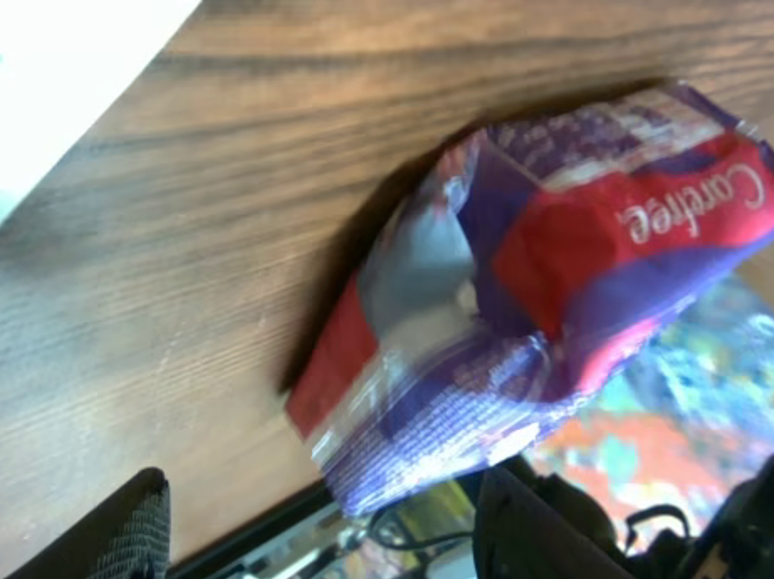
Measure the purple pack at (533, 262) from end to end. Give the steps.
Real size ≈ 15.1 cm
Endpoints: (311, 448), (717, 110)
Size in the image = √((717 − 311)² + (448 − 110)²) = 528 px
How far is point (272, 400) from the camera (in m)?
0.196
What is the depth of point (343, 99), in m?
0.091
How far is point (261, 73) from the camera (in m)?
0.077
